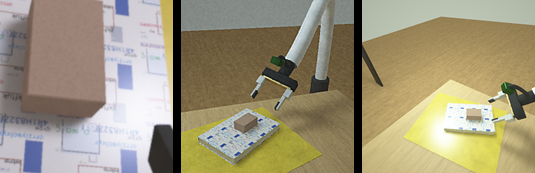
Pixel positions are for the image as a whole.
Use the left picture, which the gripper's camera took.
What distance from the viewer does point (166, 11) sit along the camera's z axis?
11.99 inches

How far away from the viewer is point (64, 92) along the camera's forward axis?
0.619 ft

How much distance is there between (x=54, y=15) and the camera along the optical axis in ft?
0.677

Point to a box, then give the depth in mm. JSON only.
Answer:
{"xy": [64, 56], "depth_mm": 197}

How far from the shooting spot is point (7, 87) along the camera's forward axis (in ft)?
0.695

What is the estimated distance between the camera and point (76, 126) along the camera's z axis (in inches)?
8.48

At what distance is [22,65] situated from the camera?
0.723 ft

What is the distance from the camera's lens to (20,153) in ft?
0.653
